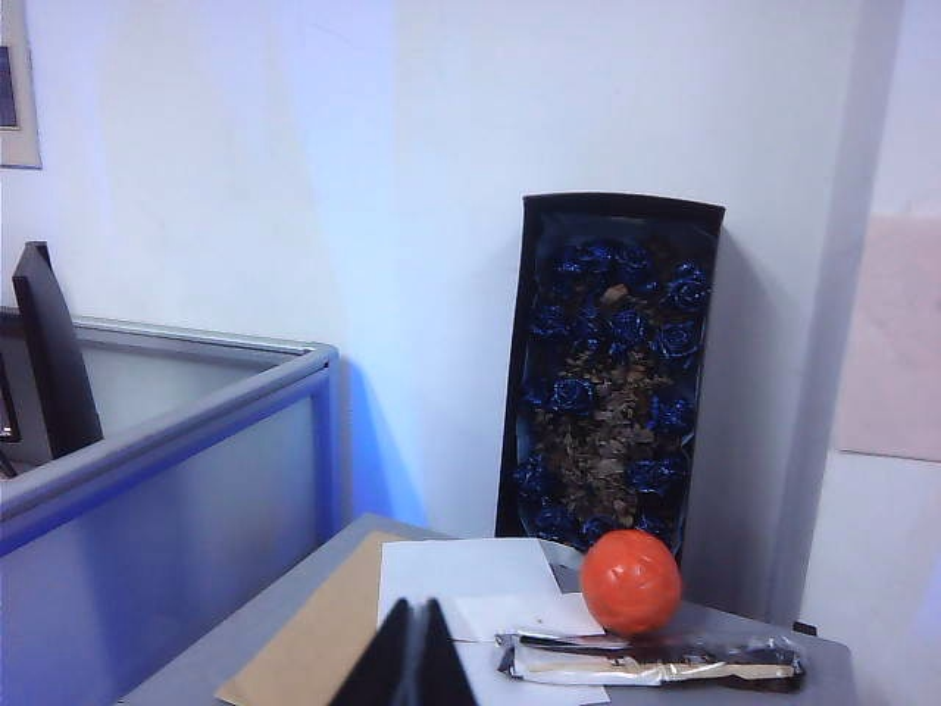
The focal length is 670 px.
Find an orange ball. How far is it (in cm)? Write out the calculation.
Position in the image: (632, 587)
Edge pixels: (584, 592), (678, 569)
Size in the image = sqrt((678 - 584)^2 + (592 - 569)^2) = 97 px
Real size ≈ 7.3 cm
Distance = focal length * real size / size in the image = 670 * 7.3 / 97 = 50.4 cm
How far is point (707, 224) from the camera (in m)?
0.716
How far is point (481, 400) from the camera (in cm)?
93.1
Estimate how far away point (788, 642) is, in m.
0.504
